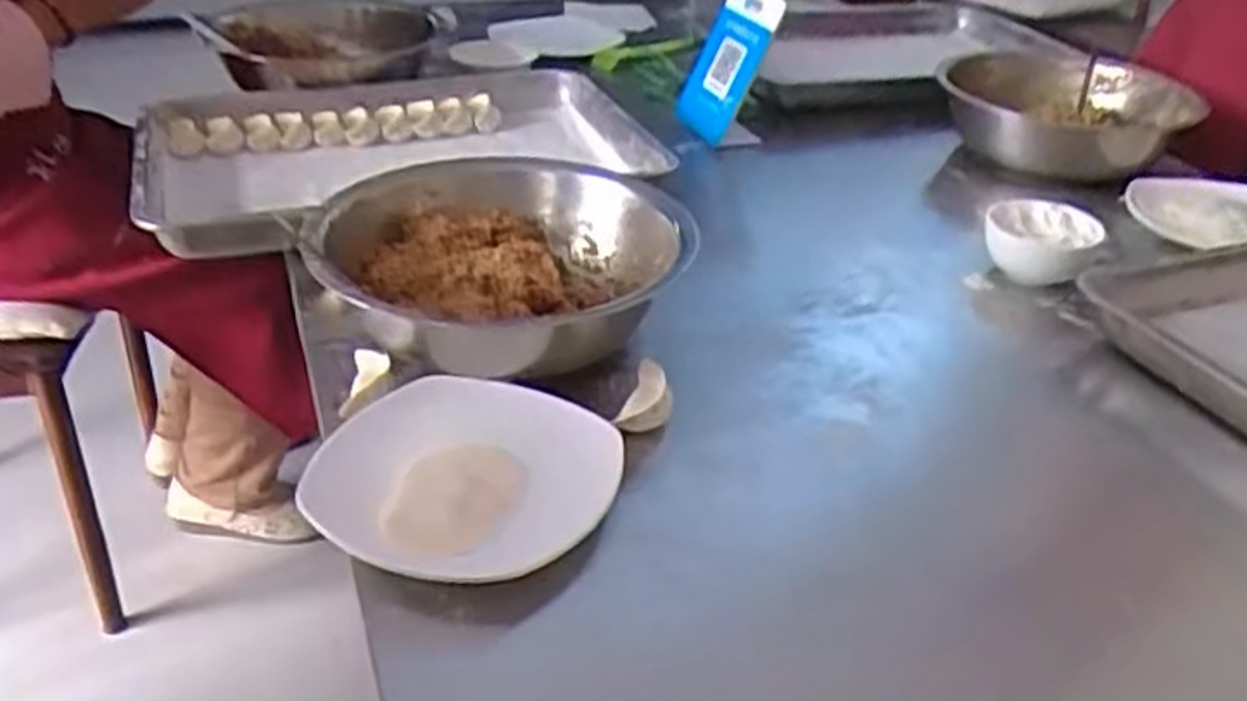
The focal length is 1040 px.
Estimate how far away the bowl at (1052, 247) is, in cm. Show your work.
Endpoints: (983, 235), (1107, 235)
Physical size ≈ 11.3 cm
Size in pixels = 1107 - 983 = 124 px
Depth = focal length × physical size / size in pixels = 1040 × 11.3 / 124 = 94.8 cm
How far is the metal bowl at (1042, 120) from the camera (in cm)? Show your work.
Endpoints: (936, 78), (1208, 110)
Physical size ≈ 31.7 cm
Size in pixels = √((1208 - 936)² + (110 - 78)²) = 274 px
Depth = focal length × physical size / size in pixels = 1040 × 31.7 / 274 = 120.3 cm
